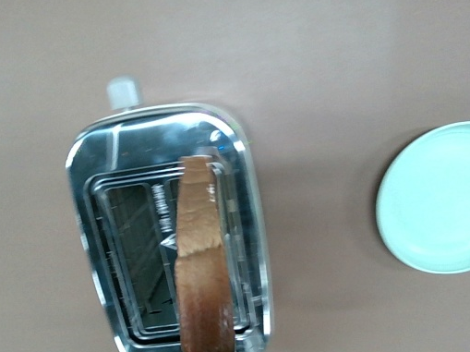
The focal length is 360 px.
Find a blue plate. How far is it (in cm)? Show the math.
Position in the image: (451, 200)
Endpoints: (449, 125), (449, 273)
Span in pixels = 273 − 125 = 148 px
Actual span ≈ 19.7 cm
Depth = focal length × actual span ÷ span in pixels = 360 × 19.7 ÷ 148 = 47.9 cm
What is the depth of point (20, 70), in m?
0.439
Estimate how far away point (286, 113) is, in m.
0.445
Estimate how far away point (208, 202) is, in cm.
15.4
